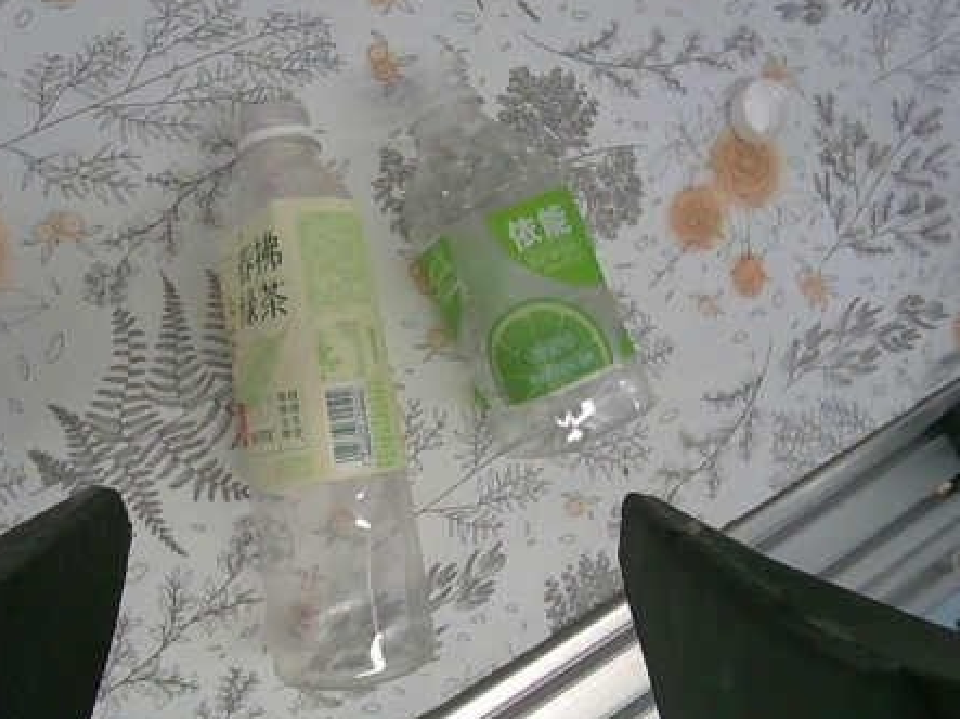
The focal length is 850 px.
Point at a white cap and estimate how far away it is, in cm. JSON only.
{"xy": [757, 111], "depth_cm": 41.8}
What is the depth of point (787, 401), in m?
0.411
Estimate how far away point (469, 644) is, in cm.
36.0
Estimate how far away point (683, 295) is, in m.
0.402
